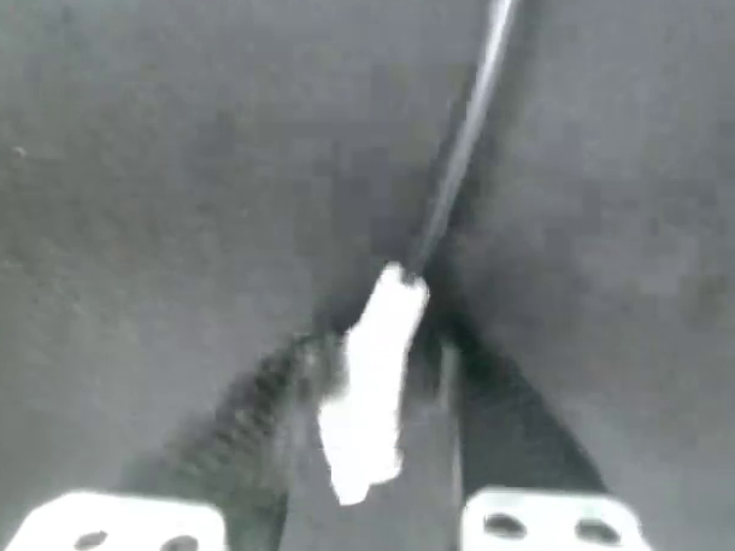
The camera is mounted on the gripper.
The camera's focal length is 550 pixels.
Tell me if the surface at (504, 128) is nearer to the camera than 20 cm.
Yes
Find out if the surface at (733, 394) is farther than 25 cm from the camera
No
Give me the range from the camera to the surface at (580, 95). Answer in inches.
About 3.2 in from the camera.
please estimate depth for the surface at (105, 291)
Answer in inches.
Approximately 4.4 in.
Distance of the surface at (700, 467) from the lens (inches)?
Looks like 5.2 in.
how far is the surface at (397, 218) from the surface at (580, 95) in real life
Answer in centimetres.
It comes to 3.4 cm.
